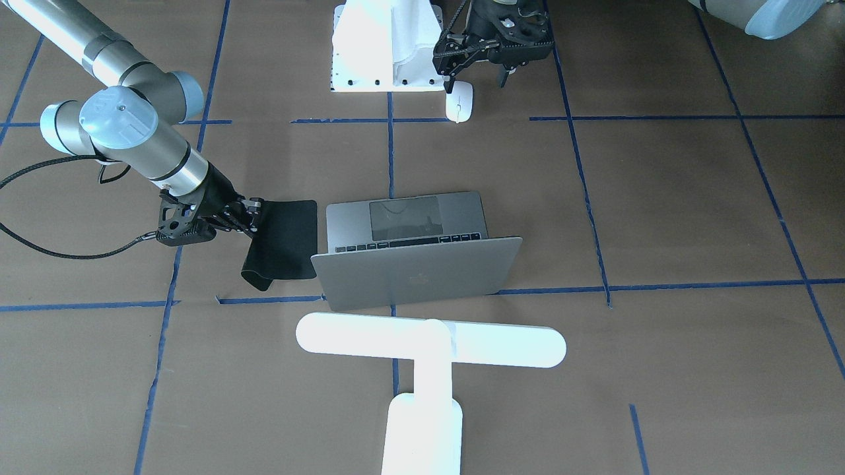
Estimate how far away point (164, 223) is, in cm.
65.7
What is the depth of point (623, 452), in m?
0.735
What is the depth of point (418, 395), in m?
0.432
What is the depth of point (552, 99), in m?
1.041
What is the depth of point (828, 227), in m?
0.935
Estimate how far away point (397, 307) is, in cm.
82.5
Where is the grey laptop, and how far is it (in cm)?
(410, 252), 65.3 cm
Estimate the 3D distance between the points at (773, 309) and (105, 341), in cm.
120.4
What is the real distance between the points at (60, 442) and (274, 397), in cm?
33.2
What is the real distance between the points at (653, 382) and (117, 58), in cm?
101.5
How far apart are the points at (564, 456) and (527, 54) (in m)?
0.611
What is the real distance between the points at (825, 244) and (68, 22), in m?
1.411
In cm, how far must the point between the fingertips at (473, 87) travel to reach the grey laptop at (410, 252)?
29.6
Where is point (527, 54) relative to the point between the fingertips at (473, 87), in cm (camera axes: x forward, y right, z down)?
-16.4, 5.0, 1.4
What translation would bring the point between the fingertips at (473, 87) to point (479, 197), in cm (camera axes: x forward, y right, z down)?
18.8, 3.2, 16.1
